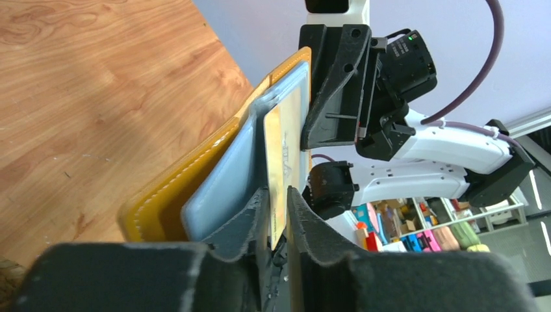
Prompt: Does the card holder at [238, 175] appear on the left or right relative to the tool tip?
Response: The side of the gripper that the card holder at [238, 175] is on is the left.

